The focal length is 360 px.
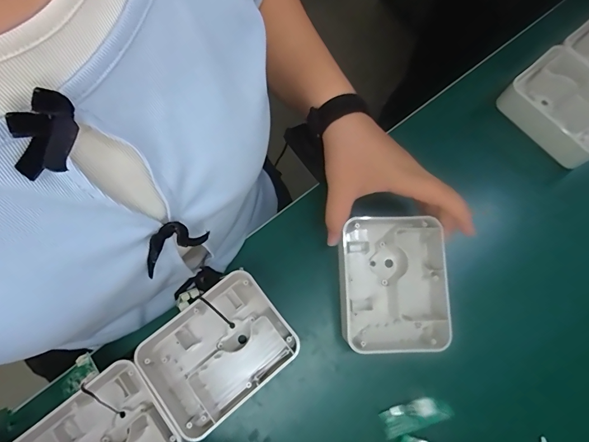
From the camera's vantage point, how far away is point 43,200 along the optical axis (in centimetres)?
18.7

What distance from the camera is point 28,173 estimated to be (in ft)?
0.564

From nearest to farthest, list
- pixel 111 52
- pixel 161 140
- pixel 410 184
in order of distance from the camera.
pixel 111 52 → pixel 161 140 → pixel 410 184

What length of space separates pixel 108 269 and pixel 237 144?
0.124 m

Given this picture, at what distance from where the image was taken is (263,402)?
35.4 centimetres

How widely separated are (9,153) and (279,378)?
0.964 ft

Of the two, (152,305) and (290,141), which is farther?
(290,141)

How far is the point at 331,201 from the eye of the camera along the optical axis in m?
0.354

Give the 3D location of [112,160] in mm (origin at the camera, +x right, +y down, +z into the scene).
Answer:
(-106, -35, 209)

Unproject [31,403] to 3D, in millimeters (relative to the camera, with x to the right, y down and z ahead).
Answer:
(-247, 171, 337)

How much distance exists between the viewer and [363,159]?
331mm

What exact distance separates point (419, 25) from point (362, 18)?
0.247 metres

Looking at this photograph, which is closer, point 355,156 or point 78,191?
point 78,191

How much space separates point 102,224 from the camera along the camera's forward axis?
21.7 centimetres

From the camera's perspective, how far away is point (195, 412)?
0.342 m

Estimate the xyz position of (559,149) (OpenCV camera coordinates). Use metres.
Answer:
(0.306, -0.082, 0.416)

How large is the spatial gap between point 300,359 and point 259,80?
0.873 ft

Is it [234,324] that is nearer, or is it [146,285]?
[146,285]

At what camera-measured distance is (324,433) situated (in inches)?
13.48

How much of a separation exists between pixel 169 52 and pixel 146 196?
0.287 feet

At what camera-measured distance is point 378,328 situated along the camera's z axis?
0.370 metres

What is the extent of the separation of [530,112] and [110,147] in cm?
44.3

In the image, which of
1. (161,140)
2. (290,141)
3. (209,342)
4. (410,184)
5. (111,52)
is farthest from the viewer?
(290,141)
